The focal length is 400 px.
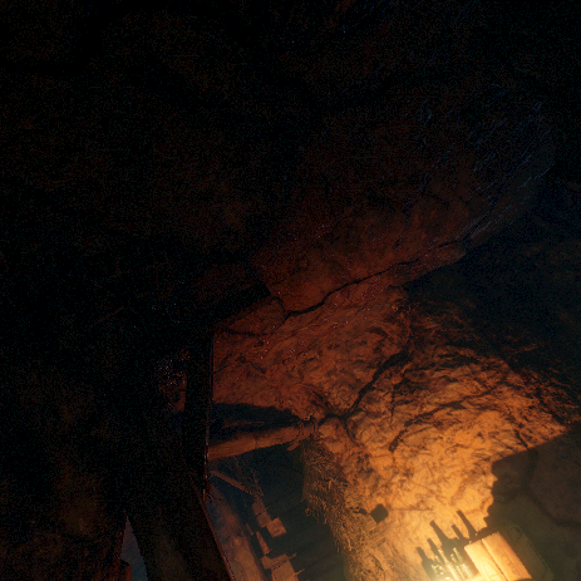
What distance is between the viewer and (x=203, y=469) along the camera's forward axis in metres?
3.08

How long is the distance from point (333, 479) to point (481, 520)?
2.39m

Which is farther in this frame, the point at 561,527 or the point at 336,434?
the point at 336,434

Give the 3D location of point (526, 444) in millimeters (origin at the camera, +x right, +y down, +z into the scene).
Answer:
(3422, 2254, 5611)

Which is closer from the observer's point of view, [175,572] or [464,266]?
[175,572]

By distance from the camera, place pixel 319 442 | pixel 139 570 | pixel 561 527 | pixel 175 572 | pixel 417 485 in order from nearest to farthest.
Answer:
pixel 175 572
pixel 561 527
pixel 417 485
pixel 319 442
pixel 139 570

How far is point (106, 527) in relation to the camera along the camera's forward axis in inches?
112

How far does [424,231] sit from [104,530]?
15.0 feet

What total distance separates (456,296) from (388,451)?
2.86 m

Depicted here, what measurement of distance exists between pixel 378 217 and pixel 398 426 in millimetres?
4026

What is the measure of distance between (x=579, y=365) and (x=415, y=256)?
107 inches

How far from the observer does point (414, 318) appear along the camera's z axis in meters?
6.40

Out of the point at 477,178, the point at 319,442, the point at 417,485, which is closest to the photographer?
the point at 477,178

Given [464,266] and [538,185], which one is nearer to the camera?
[538,185]

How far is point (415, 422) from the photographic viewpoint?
659 centimetres

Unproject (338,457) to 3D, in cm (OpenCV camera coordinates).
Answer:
(89, 313, 719)

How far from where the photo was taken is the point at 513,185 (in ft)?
18.0

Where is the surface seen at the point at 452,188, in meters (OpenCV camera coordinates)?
(1.86, -1.14, 4.74)

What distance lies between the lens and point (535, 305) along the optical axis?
6074 mm

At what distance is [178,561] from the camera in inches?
101

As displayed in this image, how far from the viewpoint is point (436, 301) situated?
6.27 meters

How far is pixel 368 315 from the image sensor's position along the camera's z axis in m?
6.64

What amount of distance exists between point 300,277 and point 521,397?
3869 millimetres
